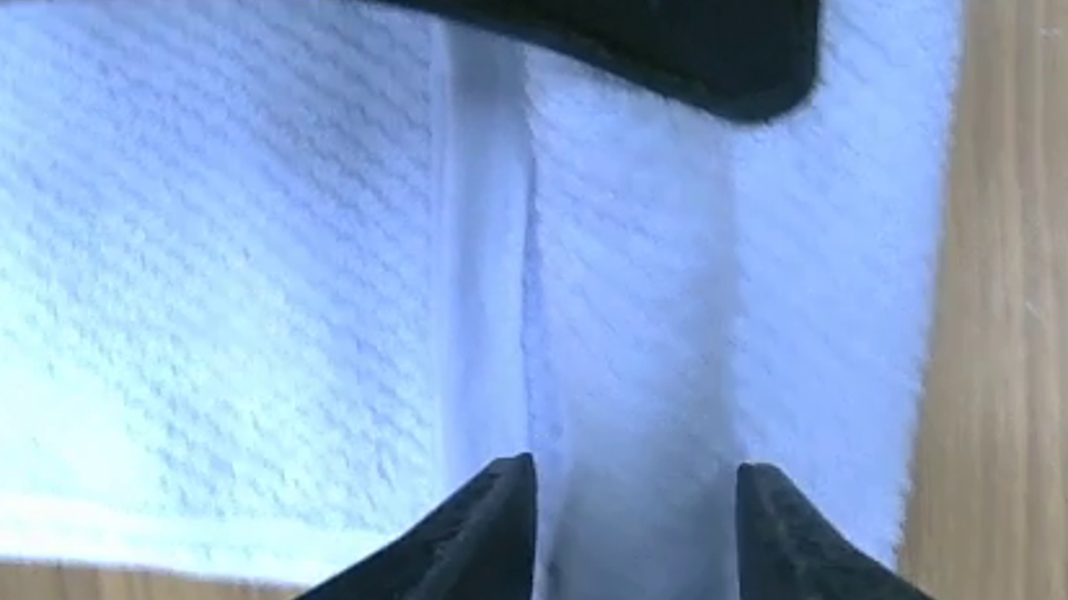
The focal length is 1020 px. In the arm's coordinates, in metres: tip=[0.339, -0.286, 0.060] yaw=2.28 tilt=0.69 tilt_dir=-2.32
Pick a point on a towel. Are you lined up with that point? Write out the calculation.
Towel: pixel (215, 270)
Where the gripper would land, going straight down: (636, 474)
Offset right in the picture ≈ -0.079 m
Offset up in the picture ≈ 0.027 m
Picture right, in the arm's axes = (cos(yaw), sin(yaw)) = (cos(2.28), sin(2.28)) = (-0.651, 0.759)
Picture up, in the arm's axes = (-sin(yaw), cos(yaw)) = (-0.759, -0.651)
Move = offset right × picture right + offset up × picture up = -0.079 × (-0.651, 0.759) + 0.027 × (-0.759, -0.651) = (0.031, -0.078) m
Goal = tip + move = (0.339, -0.286) + (0.031, -0.078) = (0.370, -0.364) m
Distance to move = √(0.031² + (-0.078)²) = 0.084 m
Lined up (within 0.02 m)? 0.084 ≥ 0.02, so no
